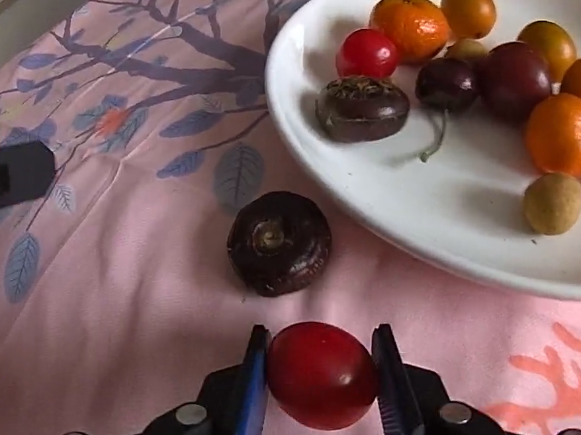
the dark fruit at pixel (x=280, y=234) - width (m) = 0.039
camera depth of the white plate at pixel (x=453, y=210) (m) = 0.160
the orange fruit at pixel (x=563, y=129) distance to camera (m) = 0.142
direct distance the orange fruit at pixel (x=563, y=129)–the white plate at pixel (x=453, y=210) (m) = 0.059
